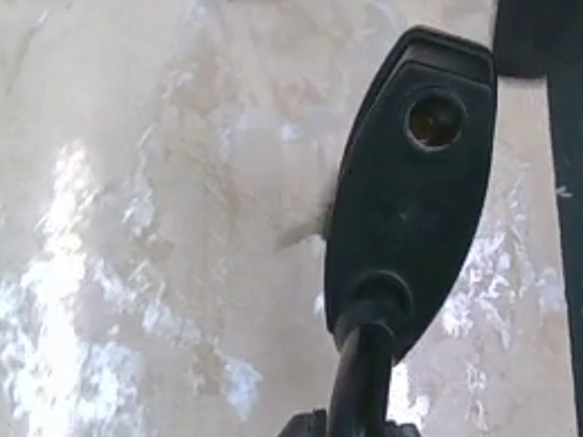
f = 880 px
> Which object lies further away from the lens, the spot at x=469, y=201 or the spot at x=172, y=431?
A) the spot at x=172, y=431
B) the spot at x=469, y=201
A)
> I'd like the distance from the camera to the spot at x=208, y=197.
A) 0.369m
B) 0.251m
A)
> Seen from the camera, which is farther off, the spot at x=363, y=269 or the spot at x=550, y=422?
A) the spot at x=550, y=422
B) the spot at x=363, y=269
A)
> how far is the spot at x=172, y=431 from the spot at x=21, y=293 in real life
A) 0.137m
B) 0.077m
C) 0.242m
B)
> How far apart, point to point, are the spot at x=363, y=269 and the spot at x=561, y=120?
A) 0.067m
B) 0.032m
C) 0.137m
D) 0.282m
D)
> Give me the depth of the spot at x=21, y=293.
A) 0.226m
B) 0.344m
B)
